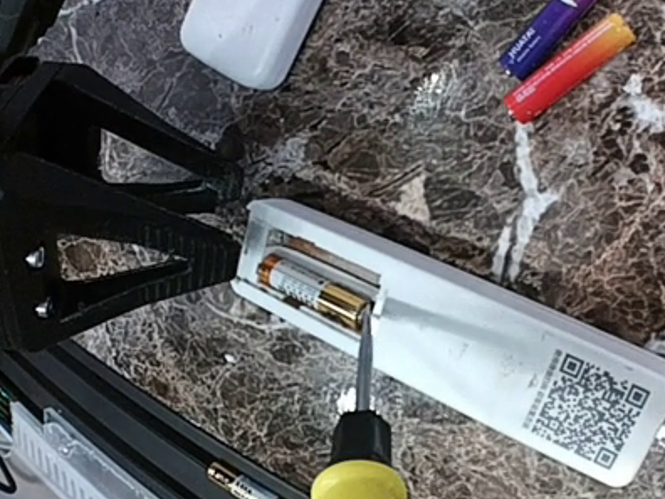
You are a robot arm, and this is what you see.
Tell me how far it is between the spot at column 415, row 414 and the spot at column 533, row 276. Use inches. 2.5 inches
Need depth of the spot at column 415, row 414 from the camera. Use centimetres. 19.1 centimetres
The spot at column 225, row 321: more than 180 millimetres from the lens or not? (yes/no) yes
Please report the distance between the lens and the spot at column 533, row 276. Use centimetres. 16.5 centimetres
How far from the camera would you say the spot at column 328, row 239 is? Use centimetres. 18.1 centimetres
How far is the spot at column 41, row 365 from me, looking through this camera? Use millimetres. 341 millimetres
